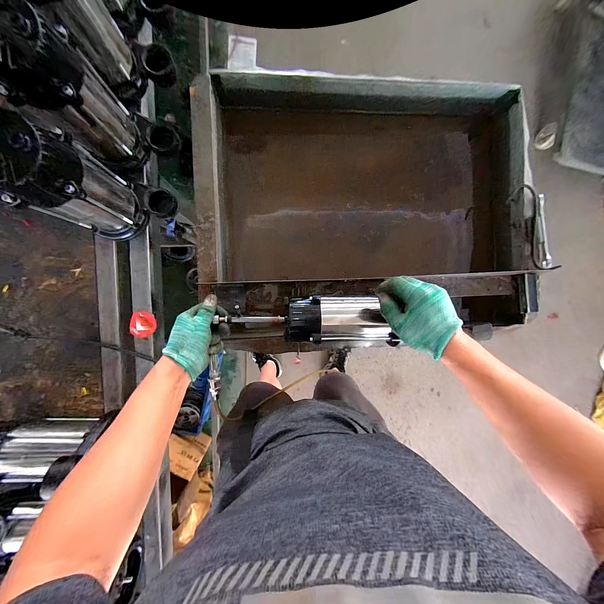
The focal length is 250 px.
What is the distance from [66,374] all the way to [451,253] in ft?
3.197

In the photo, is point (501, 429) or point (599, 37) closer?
point (501, 429)

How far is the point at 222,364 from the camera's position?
131.5cm

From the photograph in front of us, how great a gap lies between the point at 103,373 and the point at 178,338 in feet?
0.805

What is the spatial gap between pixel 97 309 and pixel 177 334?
23.7cm

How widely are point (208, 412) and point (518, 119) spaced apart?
1433 mm

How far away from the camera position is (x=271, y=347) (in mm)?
538

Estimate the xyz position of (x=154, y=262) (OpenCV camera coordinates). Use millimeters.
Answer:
(-311, -84, 536)

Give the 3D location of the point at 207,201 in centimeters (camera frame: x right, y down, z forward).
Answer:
(-19.4, -20.6, 52.4)

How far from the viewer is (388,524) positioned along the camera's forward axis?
206 mm

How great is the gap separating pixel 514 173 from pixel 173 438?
4.832ft

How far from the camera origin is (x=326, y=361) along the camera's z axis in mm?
1299

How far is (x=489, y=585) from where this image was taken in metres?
0.169

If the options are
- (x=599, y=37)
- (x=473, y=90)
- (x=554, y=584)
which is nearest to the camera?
(x=554, y=584)

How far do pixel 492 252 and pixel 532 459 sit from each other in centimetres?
52.3

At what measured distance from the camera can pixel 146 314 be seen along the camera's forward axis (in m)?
0.522

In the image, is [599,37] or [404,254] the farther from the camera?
[599,37]

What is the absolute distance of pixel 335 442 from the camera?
13.02 inches

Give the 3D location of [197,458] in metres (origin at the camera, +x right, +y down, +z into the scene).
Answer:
(-0.447, 0.667, 1.088)

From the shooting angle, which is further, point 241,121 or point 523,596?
point 241,121

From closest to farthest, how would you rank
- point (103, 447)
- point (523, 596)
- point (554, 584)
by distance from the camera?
1. point (523, 596)
2. point (554, 584)
3. point (103, 447)

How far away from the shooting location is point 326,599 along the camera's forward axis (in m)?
0.164

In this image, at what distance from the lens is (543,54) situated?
1284 mm
